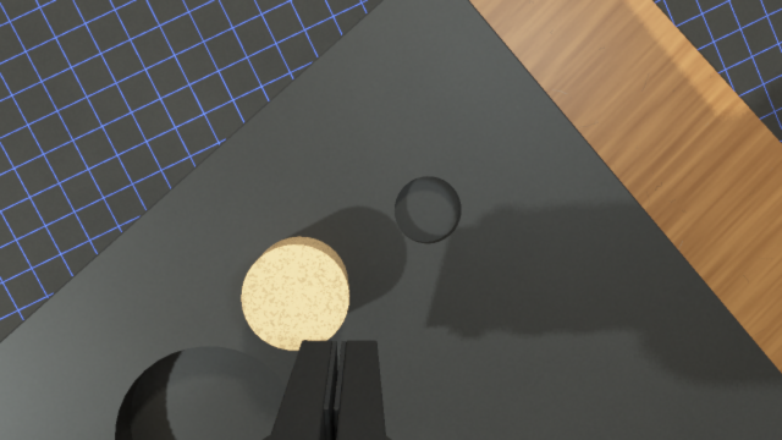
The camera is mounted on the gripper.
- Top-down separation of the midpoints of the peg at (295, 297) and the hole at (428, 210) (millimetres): 39
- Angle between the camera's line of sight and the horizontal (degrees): 84
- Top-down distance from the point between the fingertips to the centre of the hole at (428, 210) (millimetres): 41
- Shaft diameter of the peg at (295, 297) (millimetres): 25
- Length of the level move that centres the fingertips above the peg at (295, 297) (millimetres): 18
